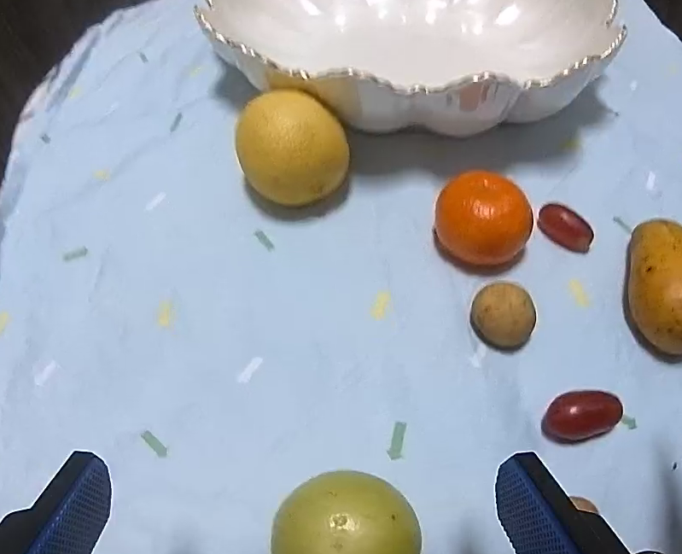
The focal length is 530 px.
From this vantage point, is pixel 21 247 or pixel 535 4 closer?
pixel 21 247

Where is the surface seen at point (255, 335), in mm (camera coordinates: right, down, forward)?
(-37, 25, 223)

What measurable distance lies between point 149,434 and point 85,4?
75.7 cm

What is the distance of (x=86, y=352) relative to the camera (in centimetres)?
21.7

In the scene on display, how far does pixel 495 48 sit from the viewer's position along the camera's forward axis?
35.9 centimetres

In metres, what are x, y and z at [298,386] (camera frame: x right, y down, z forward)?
(-0.017, 0.044, 0.208)

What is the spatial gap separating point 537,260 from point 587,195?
0.063 m

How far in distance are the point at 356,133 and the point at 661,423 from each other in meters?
0.225

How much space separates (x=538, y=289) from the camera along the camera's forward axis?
23.4 centimetres

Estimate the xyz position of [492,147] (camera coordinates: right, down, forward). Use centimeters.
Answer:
(9.0, -7.7, 29.6)

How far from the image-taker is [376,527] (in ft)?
0.451

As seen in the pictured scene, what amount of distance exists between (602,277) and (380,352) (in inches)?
4.69

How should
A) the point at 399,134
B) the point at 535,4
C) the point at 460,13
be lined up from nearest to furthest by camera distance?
1. the point at 399,134
2. the point at 535,4
3. the point at 460,13

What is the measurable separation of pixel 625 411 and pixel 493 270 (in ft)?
0.294

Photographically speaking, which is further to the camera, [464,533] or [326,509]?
[464,533]

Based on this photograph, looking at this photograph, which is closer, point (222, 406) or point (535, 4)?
point (222, 406)

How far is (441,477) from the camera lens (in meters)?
0.182

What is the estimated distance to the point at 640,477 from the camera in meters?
0.176

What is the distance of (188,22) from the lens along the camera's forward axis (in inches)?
16.10

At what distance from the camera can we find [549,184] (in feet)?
0.908

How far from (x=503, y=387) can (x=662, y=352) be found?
3.32 inches

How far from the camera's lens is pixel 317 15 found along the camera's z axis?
15.12 inches

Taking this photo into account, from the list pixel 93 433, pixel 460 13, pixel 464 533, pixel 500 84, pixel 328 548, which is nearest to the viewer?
pixel 328 548
